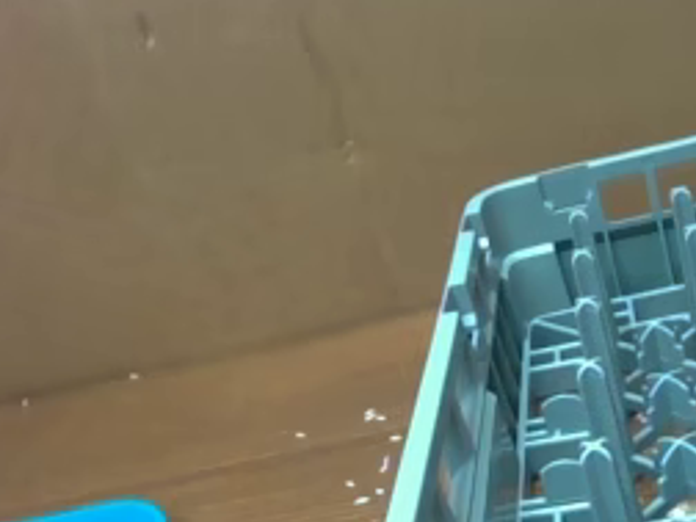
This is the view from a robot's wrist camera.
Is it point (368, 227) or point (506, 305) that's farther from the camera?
point (368, 227)
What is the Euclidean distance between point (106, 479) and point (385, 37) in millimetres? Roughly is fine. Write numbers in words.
three hundred twenty-five millimetres
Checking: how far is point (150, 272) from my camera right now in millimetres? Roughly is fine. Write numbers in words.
six hundred eighty-one millimetres
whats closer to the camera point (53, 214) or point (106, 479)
point (106, 479)
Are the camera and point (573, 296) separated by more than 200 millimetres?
yes
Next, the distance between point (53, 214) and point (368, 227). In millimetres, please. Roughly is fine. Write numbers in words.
two hundred twenty-six millimetres
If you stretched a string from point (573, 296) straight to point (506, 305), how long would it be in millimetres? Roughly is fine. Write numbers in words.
forty-six millimetres
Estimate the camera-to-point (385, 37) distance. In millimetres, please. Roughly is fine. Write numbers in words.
five hundred seventy-eight millimetres
